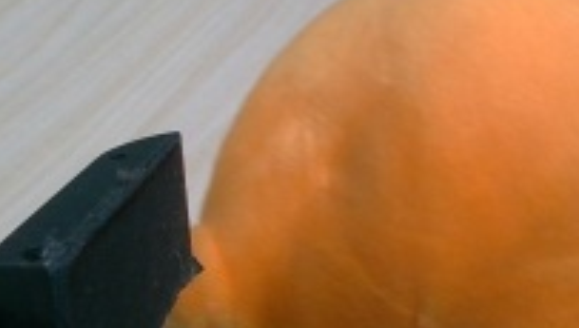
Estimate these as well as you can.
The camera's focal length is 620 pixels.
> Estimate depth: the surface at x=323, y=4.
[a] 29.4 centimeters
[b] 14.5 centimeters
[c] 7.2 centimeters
a
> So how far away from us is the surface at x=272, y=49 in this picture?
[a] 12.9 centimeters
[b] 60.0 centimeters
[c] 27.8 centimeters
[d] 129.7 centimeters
c
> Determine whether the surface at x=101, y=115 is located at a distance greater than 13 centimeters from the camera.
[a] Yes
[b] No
a
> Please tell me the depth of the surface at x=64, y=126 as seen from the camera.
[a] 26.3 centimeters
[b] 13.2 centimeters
a
